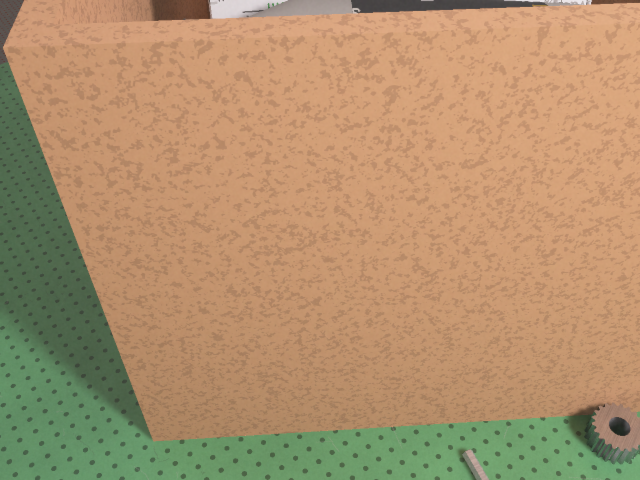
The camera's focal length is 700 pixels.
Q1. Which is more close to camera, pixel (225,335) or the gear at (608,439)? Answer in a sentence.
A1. Pixel (225,335) sits closer.

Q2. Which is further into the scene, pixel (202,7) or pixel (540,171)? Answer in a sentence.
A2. Pixel (202,7) is the more distant one.

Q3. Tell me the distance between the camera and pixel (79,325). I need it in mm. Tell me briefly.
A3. Approximately 393 millimeters.

